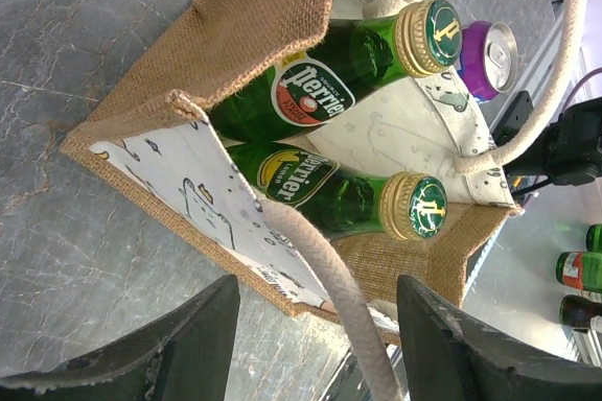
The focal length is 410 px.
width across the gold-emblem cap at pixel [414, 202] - 2.8 centimeters
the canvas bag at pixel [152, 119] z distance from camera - 14.0 centimeters
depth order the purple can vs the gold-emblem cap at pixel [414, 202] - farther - the purple can
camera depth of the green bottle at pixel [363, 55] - 17.8 centimeters
